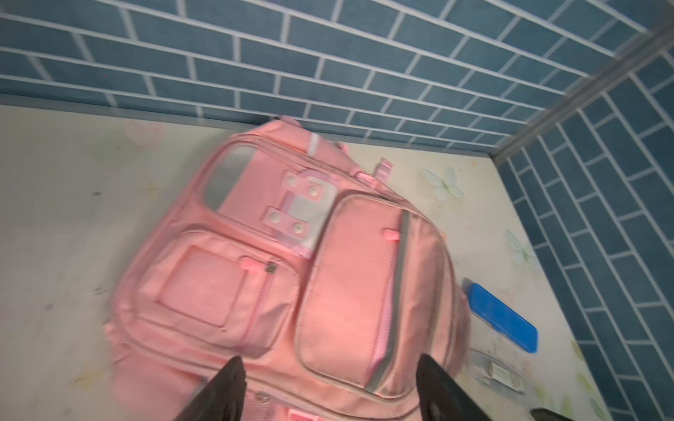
Prompt: Does the camera see the surface at (314, 301) at a greater distance than the surface at (563, 235)? Answer yes or no.
Response: No

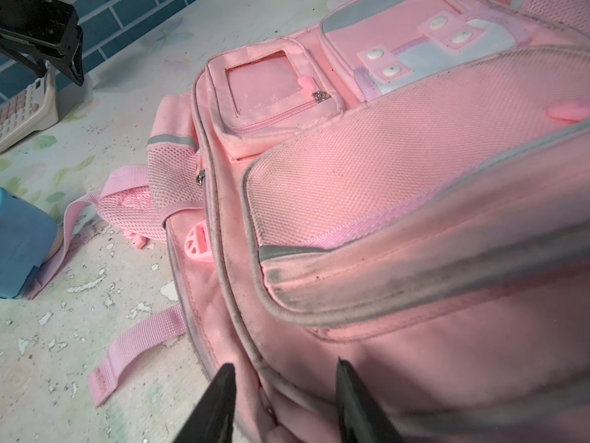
Prompt: Does the camera see the surface at (82, 97) at a greater distance than the surface at (102, 51)? Answer yes or no.
Response: No

